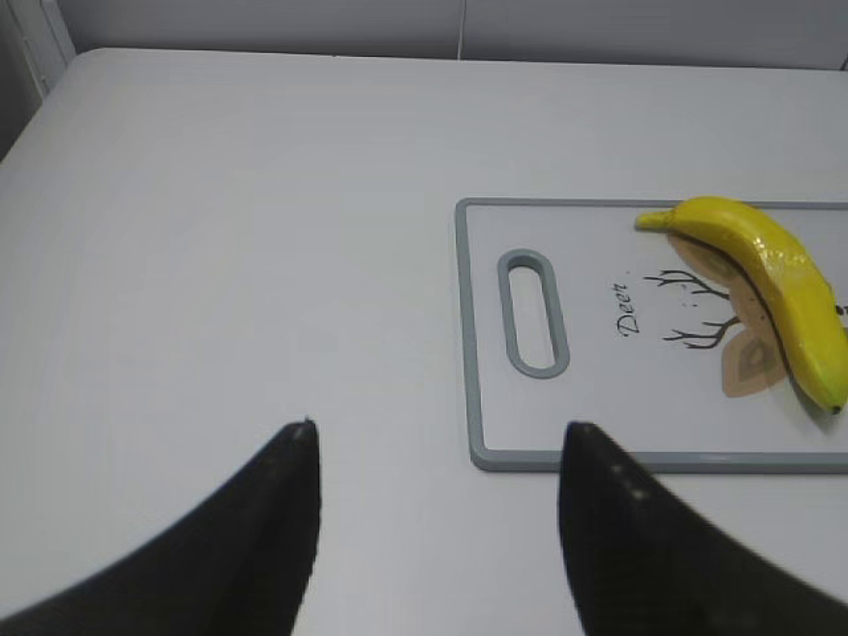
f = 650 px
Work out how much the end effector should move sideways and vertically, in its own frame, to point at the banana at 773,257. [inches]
9.0 inches right, 2.2 inches down
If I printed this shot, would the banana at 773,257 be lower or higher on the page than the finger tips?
higher
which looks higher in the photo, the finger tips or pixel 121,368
pixel 121,368
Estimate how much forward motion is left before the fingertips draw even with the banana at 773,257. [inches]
12.7 inches
